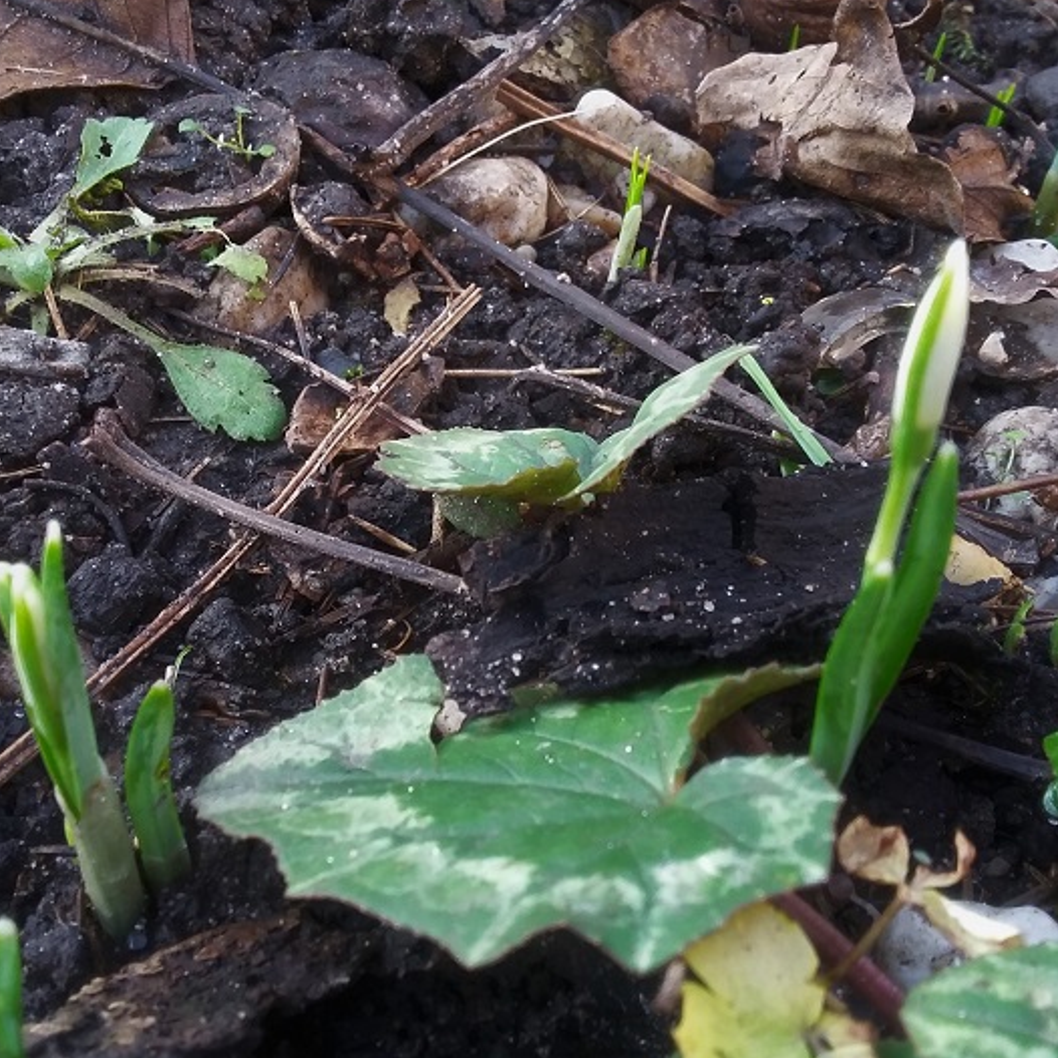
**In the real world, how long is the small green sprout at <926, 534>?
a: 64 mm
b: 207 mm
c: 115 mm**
a: 64 mm

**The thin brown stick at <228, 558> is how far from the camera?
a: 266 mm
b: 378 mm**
a: 266 mm

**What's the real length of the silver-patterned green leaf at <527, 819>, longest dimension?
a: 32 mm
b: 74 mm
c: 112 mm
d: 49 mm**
b: 74 mm

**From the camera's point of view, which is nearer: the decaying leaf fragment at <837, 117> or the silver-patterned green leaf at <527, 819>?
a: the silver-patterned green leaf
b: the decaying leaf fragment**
a: the silver-patterned green leaf

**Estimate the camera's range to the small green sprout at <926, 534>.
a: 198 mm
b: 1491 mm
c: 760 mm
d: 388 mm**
a: 198 mm

